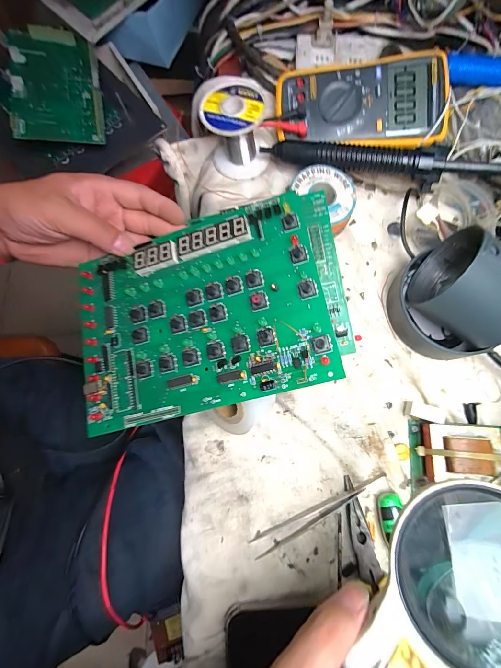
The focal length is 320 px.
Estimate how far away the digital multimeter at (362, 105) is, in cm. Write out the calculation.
Edge pixels: (275, 118), (449, 94)
Real span across the view ≈ 19.1 cm
Apparent span = √((449 − 275)² + (118 − 94)²) = 176 px
Depth = focal length × real span ÷ apparent span = 320 × 19.1 ÷ 176 = 34.7 cm
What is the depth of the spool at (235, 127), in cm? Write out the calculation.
Edge pixels: (233, 76), (233, 180)
Real span across the view ≈ 10.9 cm
Apparent span = 180 − 76 = 104 px
Depth = focal length × real span ÷ apparent span = 320 × 10.9 ÷ 104 = 33.5 cm
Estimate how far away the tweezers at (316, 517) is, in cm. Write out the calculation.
Edge pixels: (249, 541), (385, 477)
Real span across the view ≈ 13.0 cm
Apparent span = √((385 − 249)² + (541 − 477)²) = 150 px
Depth = focal length × real span ÷ apparent span = 320 × 13.0 ÷ 150 = 27.7 cm
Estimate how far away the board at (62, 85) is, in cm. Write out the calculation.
Edge pixels: (56, 28), (56, 142)
Real span across the view ≈ 17.6 cm
Apparent span = 142 − 28 = 114 px
Depth = focal length × real span ÷ apparent span = 320 × 17.6 ÷ 114 = 49.4 cm
